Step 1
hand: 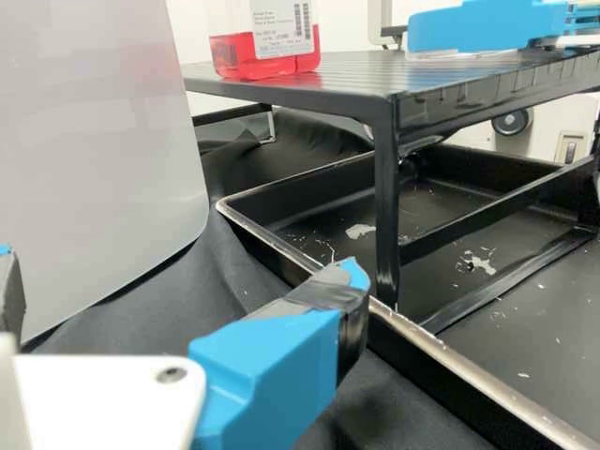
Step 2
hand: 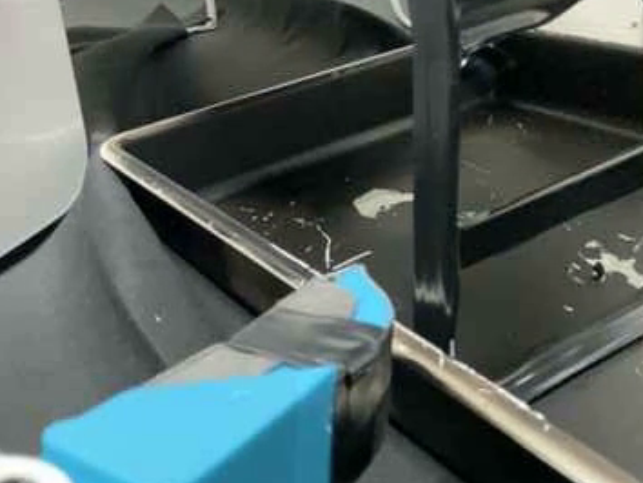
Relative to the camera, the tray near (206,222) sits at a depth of 0.314 meters.
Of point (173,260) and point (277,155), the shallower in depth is point (173,260).
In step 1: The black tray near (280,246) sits 0.311 meters from the camera.
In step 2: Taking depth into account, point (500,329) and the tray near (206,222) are 0.117 meters apart.
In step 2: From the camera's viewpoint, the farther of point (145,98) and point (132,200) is point (145,98).
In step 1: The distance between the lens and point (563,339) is 0.248 meters.
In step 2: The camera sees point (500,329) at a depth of 0.303 meters.
